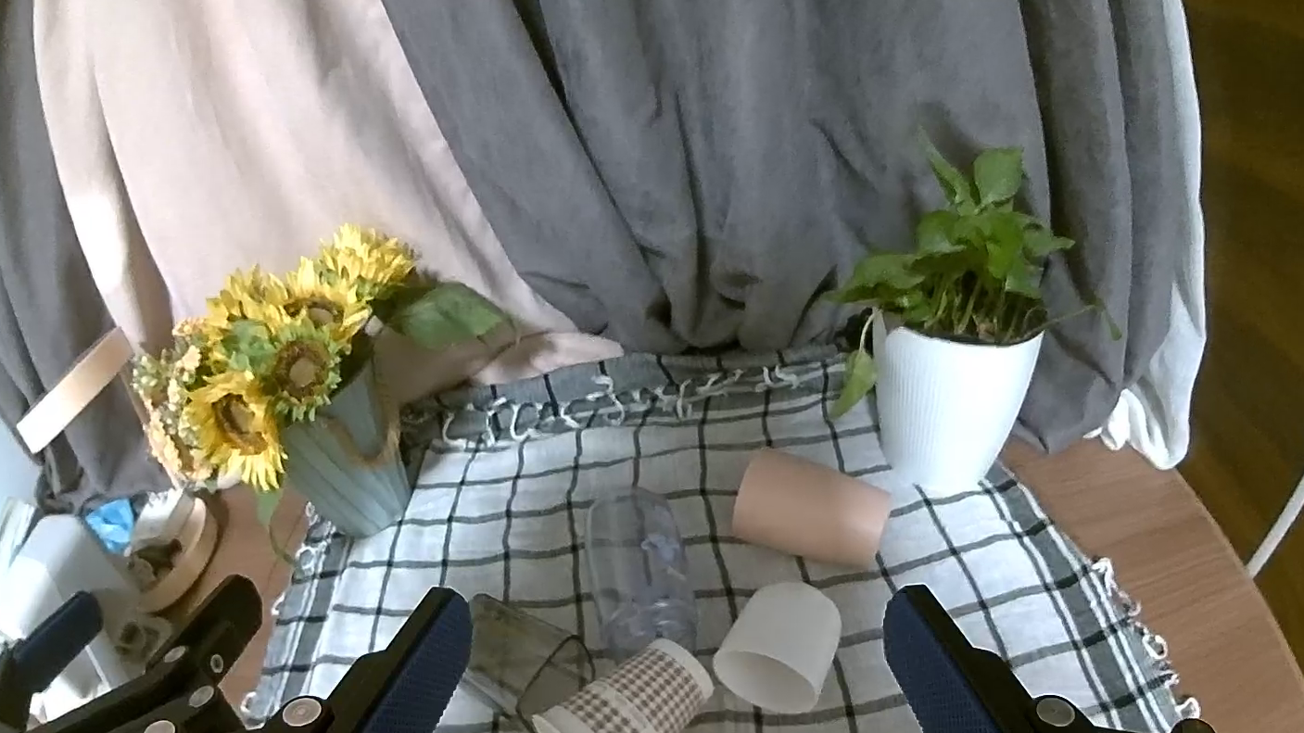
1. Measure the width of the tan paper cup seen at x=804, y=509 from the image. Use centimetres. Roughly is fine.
The tan paper cup seen at x=804, y=509 is roughly 7 centimetres across.
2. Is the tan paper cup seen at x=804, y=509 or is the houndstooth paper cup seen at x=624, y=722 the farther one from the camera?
Between the tan paper cup seen at x=804, y=509 and the houndstooth paper cup seen at x=624, y=722, the one lying at greater depth is the tan paper cup.
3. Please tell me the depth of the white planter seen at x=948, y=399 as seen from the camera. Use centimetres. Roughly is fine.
The white planter seen at x=948, y=399 appears at a camera distance of 38 centimetres.
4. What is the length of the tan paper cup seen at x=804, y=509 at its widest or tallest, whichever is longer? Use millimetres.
The actual length of the tan paper cup seen at x=804, y=509 is close to 104 millimetres.
